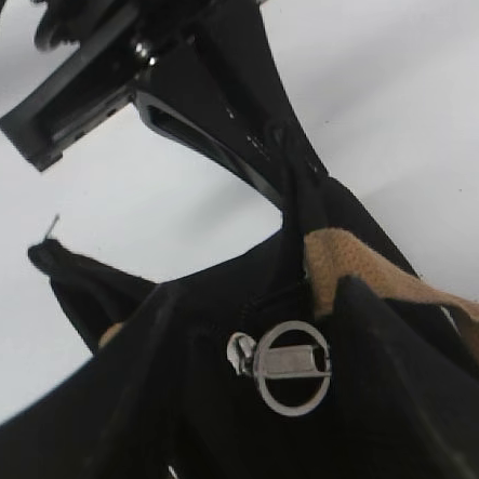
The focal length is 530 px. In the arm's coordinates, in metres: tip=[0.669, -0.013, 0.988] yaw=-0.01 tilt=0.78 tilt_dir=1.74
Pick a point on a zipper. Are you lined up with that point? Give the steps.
Zipper: at (284, 363)
Where the gripper would land if lowered straight down: (274, 336)
Error right in the picture ≈ 0.003 m
Error up in the picture ≈ -0.007 m
Picture right, in the arm's axes = (cos(yaw), sin(yaw)) = (cos(-0.01), sin(-0.01)) = (1.000, -0.010)
Picture up, in the arm's axes = (-sin(yaw), cos(yaw)) = (0.010, 1.000)
Move = error right × picture right + error up × picture up = 0.003 × (1.000, -0.010) + (-0.007) × (0.010, 1.000) = (0.003, -0.007) m
New position = tip + move = (0.669, -0.013) + (0.003, -0.007) = (0.672, -0.020) m
Distance to move = √(0.003² + (-0.007)²) = 0.008 m
Lined up (within 0.02 m)? 0.008 < 0.02, so yes
